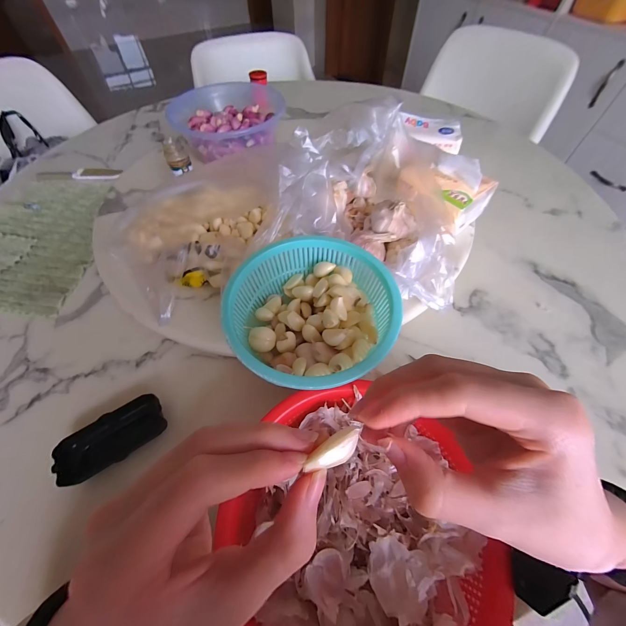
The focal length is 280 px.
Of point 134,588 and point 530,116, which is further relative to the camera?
point 530,116

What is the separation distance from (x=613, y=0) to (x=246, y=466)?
1.79 meters

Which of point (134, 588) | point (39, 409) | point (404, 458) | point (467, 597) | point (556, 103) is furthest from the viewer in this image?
point (556, 103)

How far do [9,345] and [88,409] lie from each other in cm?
19.0

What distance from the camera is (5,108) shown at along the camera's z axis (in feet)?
2.53

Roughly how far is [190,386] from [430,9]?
88.23 inches

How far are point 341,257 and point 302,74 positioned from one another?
1210mm

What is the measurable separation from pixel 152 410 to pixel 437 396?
1.129ft

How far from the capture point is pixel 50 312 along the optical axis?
0.43 m

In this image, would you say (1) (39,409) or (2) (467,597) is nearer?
(2) (467,597)

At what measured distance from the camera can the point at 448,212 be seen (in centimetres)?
40.8

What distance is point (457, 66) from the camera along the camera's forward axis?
96.0cm

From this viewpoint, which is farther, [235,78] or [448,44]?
[235,78]

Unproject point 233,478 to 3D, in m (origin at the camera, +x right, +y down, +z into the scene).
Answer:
(-0.026, 0.054, 0.091)

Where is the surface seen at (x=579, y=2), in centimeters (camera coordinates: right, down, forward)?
(100.8, -117.6, 104.4)

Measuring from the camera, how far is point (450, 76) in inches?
38.89

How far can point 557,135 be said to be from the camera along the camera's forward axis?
1241 millimetres

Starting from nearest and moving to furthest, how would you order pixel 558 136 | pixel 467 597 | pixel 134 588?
pixel 134 588 → pixel 467 597 → pixel 558 136

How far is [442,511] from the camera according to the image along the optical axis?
10.2 cm

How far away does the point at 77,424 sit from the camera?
33.6 cm

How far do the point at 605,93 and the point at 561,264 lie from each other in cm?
115.7

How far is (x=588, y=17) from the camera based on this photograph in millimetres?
1040

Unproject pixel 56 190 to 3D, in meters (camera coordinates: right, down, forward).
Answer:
(-0.550, -0.262, 0.590)
